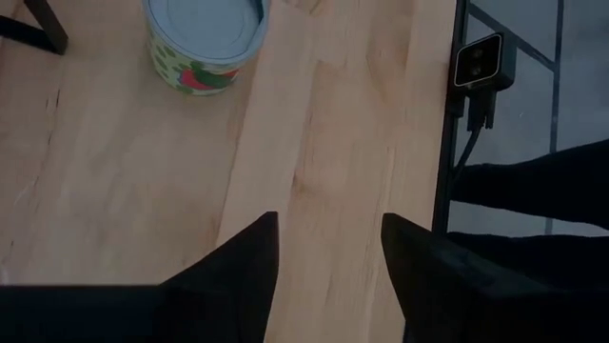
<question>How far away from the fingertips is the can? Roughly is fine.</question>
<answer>13cm</answer>
